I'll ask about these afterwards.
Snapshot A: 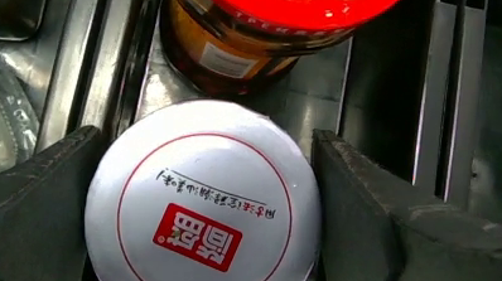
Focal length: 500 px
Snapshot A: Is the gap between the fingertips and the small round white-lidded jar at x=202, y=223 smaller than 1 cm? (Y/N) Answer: N
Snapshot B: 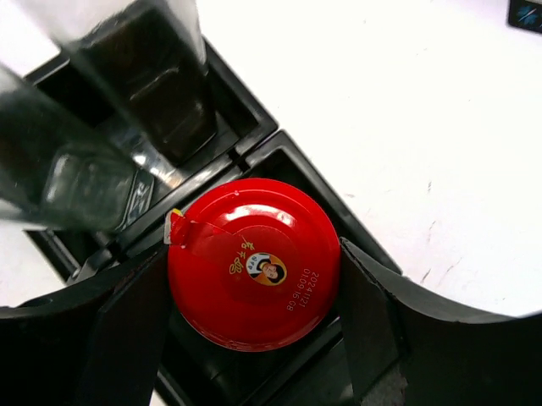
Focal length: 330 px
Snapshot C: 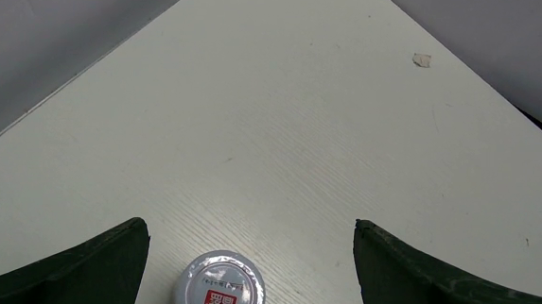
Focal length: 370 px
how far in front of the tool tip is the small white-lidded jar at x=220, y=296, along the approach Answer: roughly 1.8 cm
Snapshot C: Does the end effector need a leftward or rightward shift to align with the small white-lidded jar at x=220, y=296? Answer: left
